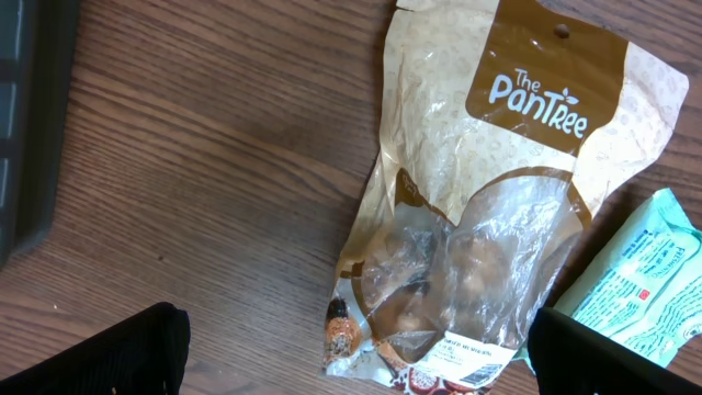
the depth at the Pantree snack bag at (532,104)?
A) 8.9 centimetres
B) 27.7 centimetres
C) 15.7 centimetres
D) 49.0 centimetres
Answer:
C) 15.7 centimetres
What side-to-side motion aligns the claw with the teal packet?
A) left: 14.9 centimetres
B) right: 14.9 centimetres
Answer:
B) right: 14.9 centimetres
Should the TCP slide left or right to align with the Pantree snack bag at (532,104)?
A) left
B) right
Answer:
B) right
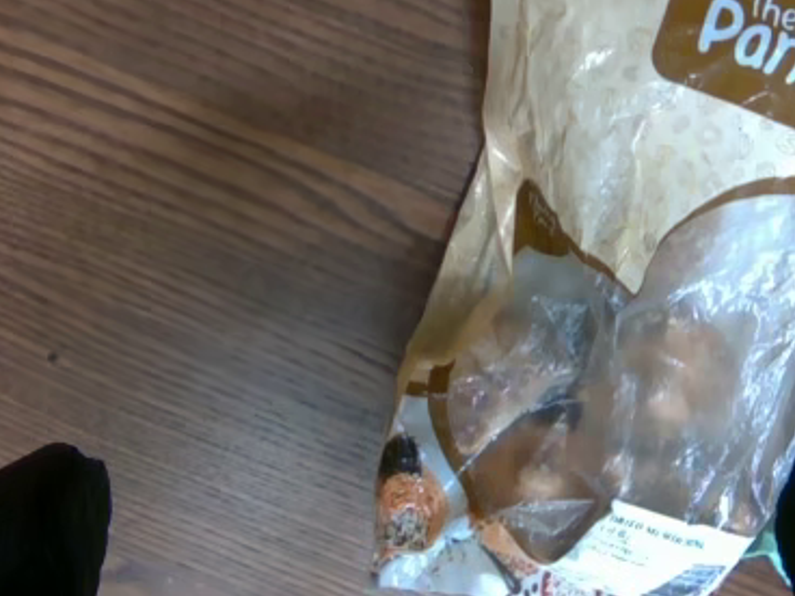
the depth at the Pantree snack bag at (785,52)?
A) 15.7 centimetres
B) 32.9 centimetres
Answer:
A) 15.7 centimetres
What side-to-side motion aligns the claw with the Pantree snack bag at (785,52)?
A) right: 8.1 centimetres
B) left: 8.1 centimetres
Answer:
A) right: 8.1 centimetres
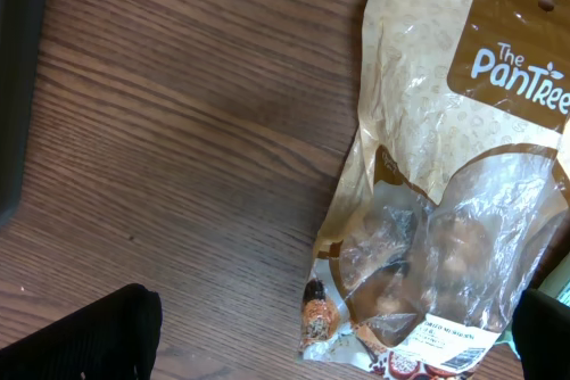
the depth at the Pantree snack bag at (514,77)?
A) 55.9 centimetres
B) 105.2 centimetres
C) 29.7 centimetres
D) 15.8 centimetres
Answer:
D) 15.8 centimetres
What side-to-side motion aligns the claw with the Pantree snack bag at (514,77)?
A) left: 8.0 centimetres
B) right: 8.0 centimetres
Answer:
B) right: 8.0 centimetres
